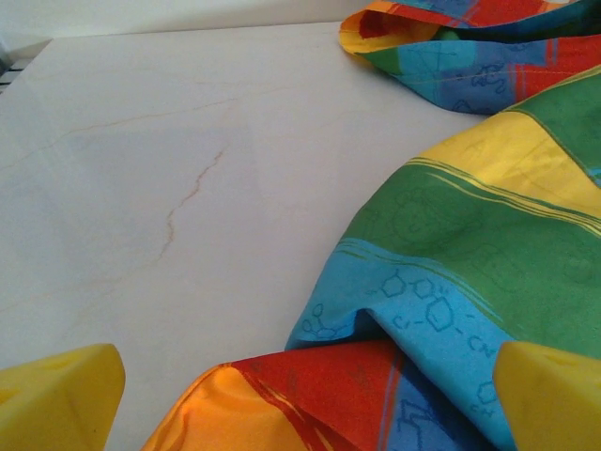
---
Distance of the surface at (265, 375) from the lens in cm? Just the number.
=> 12.6
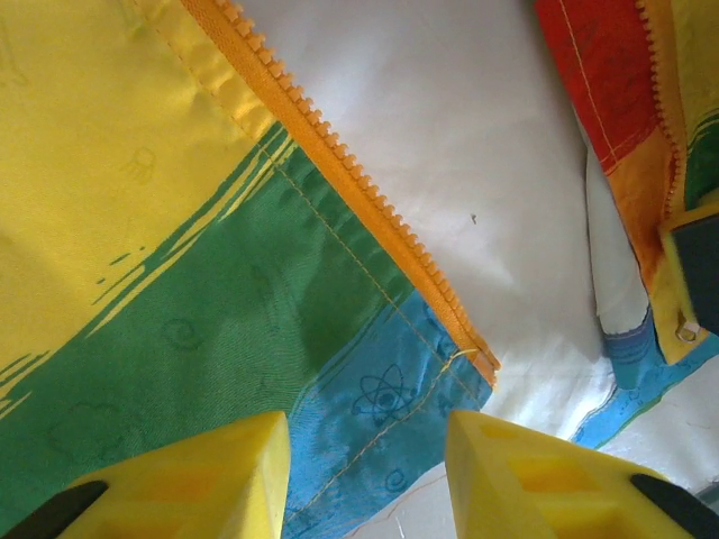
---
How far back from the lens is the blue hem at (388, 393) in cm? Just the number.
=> 12.6
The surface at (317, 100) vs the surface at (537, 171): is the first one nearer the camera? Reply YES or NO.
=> YES
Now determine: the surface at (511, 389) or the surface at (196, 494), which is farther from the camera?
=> surface at (511, 389)
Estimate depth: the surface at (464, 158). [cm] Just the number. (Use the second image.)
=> 13.4
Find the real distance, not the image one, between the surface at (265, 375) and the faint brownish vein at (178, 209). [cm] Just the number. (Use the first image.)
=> 13.1
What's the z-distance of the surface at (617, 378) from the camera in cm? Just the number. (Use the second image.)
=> 17.4
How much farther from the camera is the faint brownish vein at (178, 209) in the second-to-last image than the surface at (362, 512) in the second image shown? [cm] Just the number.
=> 8.8
